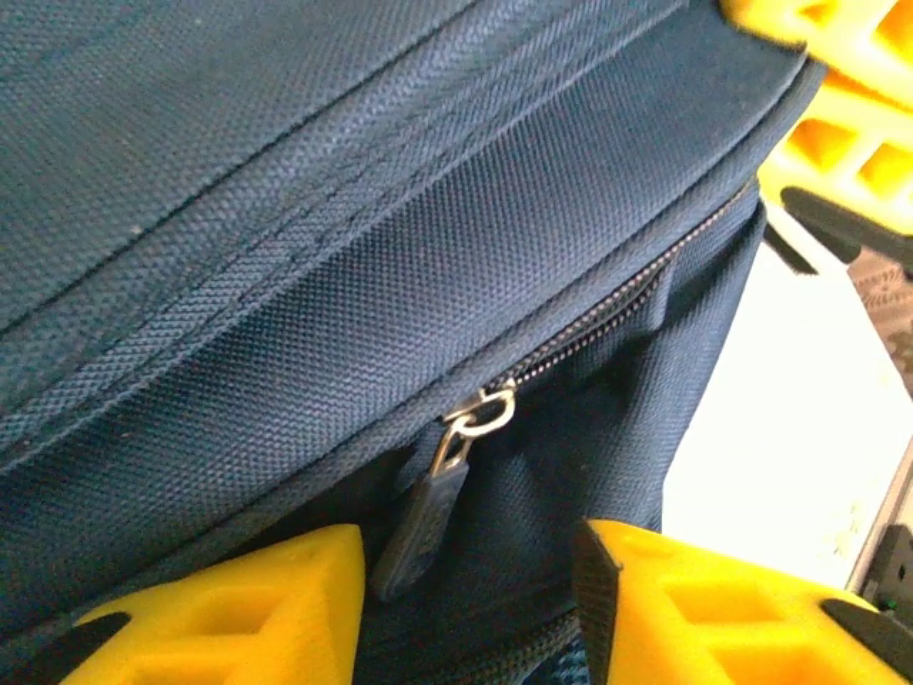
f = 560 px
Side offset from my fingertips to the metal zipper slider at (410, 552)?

1.0 cm to the left

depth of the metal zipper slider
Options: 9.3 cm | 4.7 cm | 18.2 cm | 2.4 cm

9.3 cm

